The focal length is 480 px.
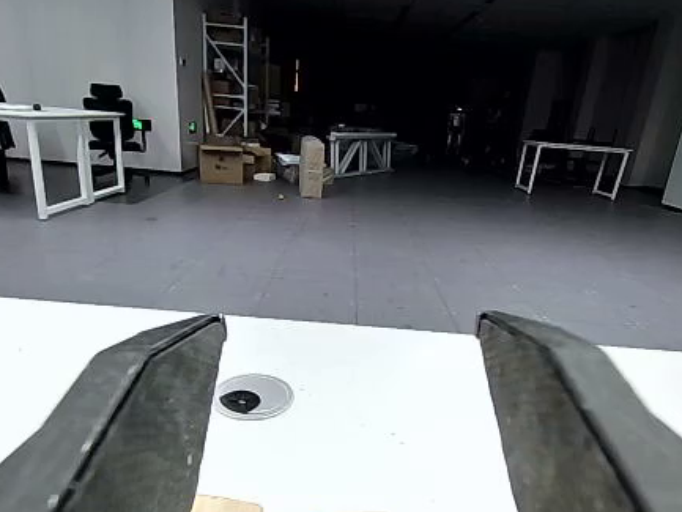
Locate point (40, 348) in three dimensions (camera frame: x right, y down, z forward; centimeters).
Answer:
(-24.2, 7.6, 38.9)

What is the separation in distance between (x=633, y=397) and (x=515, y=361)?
2.0 cm

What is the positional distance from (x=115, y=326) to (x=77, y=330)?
30 millimetres

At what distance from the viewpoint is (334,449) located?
29.4 centimetres

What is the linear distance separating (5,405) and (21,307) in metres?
0.17

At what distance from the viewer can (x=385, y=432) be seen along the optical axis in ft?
1.03

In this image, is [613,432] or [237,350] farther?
[237,350]

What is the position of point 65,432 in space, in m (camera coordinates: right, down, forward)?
(-0.034, 0.022, 0.059)

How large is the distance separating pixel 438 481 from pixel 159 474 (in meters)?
0.24

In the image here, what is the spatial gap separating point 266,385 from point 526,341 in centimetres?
30.9

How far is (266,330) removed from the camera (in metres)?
0.45

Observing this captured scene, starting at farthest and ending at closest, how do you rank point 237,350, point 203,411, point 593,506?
point 237,350 > point 203,411 > point 593,506

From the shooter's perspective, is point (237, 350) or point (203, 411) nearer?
point (203, 411)

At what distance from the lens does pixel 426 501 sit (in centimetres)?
25.7

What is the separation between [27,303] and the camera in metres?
0.46

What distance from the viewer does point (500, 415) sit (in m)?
0.09

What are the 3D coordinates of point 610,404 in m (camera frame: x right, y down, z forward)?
(0.035, 0.019, 0.060)

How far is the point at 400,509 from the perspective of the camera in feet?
0.82

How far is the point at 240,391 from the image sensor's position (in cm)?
34.9

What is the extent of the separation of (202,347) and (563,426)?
0.06 m

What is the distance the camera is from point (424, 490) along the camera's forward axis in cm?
26.5

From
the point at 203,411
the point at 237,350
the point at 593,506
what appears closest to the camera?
the point at 593,506
